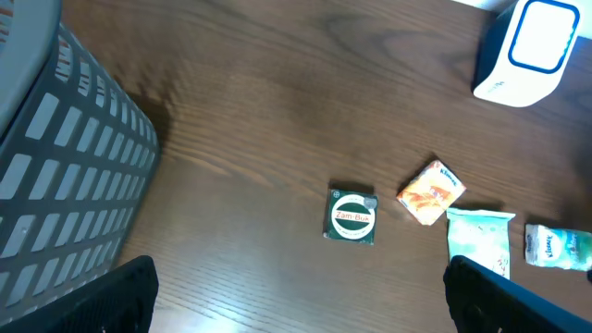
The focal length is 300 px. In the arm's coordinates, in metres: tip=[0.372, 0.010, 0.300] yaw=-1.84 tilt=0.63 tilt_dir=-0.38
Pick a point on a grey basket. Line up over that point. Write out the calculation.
Grey basket: at (79, 143)
Going straight down, the gripper lands at: (276, 231)
Error right in the image ~ -0.146 m
Error up in the image ~ 0.068 m
Image right, in the arm's axes = (cos(yaw), sin(yaw)) = (cos(-1.84), sin(-1.84)) = (-0.266, -0.964)
Image up, in the arm's axes = (-sin(yaw), cos(yaw)) = (0.964, -0.266)
Move = error right * image right + error up * image up = -0.146 * (-0.266, -0.964) + 0.068 * (0.964, -0.266) = (0.104, 0.123) m
New position = tip + move = (0.372, 0.010) + (0.104, 0.123) = (0.476, 0.133) m
Distance to move = sqrt(0.104**2 + 0.123**2) = 0.161 m
Lined up before the move (within 0.02 m)? 0.161 >= 0.02, so no
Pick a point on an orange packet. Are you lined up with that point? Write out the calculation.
Orange packet: at (435, 190)
Going straight down, the gripper lands at: (276, 231)
Error right in the image ~ 0.202 m
Error up in the image ~ 0.056 m
Image right, in the arm's axes = (cos(yaw), sin(yaw)) = (cos(-1.84), sin(-1.84)) = (-0.266, -0.964)
Image up, in the arm's axes = (-sin(yaw), cos(yaw)) = (0.964, -0.266)
Move = error right * image right + error up * image up = 0.202 * (-0.266, -0.964) + 0.056 * (0.964, -0.266) = (0.000, -0.210) m
New position = tip + move = (0.372, 0.010) + (0.000, -0.210) = (0.372, -0.200) m
Distance to move = sqrt(0.000**2 + (-0.210)**2) = 0.210 m
Lined up (within 0.02 m)? 0.210 >= 0.02, so no
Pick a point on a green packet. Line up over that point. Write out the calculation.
Green packet: at (558, 246)
Going straight down, the gripper lands at: (276, 231)
Error right in the image ~ 0.359 m
Error up in the image ~ -0.015 m
Image right, in the arm's axes = (cos(yaw), sin(yaw)) = (cos(-1.84), sin(-1.84)) = (-0.266, -0.964)
Image up, in the arm's axes = (-sin(yaw), cos(yaw)) = (0.964, -0.266)
Move = error right * image right + error up * image up = 0.359 * (-0.266, -0.964) + (-0.015) * (0.964, -0.266) = (-0.110, -0.342) m
New position = tip + move = (0.372, 0.010) + (-0.110, -0.342) = (0.262, -0.332) m
Distance to move = sqrt((-0.110)**2 + (-0.342)**2) = 0.359 m
Lined up before the move (within 0.02 m)? 0.359 >= 0.02, so no
